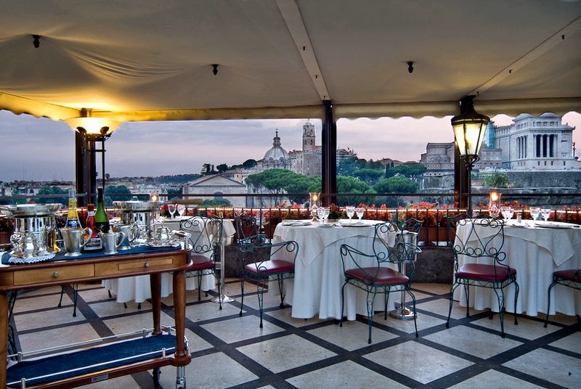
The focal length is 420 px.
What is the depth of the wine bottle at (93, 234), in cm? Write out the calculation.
Opposite edges: (92, 204), (92, 250)
True span ≈ 25.1 cm
Apparent span = 250 - 204 = 46 px
Depth = focal length · true span / apparent span = 420 · 25.1 / 46 = 229.2 cm
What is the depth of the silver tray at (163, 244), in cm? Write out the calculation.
Opposite edges: (146, 245), (180, 244)
True span ≈ 19.2 cm
Apparent span = √((180 - 146)² + (245 - 244)²) = 34 px
Depth = focal length · true span / apparent span = 420 · 19.2 / 34 = 237.2 cm
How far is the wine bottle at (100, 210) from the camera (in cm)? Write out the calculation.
Opposite edges: (98, 187), (103, 233)
True span ≈ 27.0 cm
Apparent span = √((103 - 98)² + (233 - 187)²) = 46 px
Depth = focal length · true span / apparent span = 420 · 27.0 / 46 = 246.5 cm
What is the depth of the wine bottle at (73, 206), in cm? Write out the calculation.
Opposite edges: (74, 190), (69, 229)
True span ≈ 21.2 cm
Apparent span = √((74 - 69)² + (229 - 190)²) = 39 px
Depth = focal length · true span / apparent span = 420 · 21.2 / 39 = 228.3 cm
